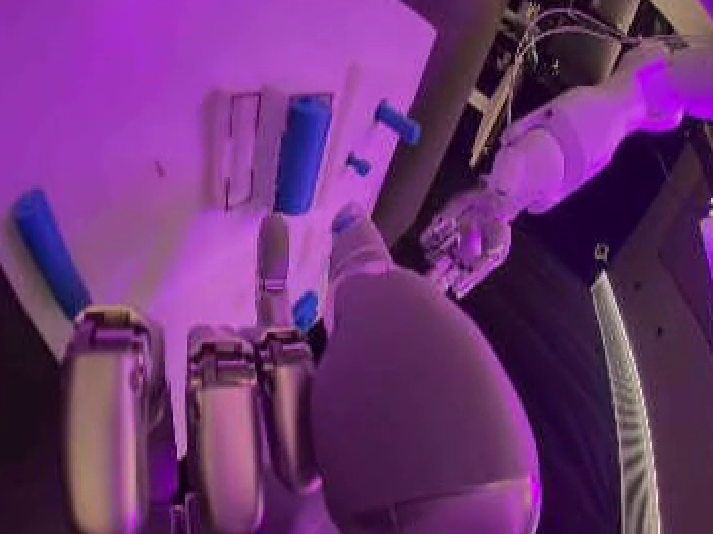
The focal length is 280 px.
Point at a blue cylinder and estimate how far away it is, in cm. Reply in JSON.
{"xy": [302, 145], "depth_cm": 15.2}
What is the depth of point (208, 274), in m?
0.182
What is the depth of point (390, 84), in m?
0.243
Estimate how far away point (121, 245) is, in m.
0.115
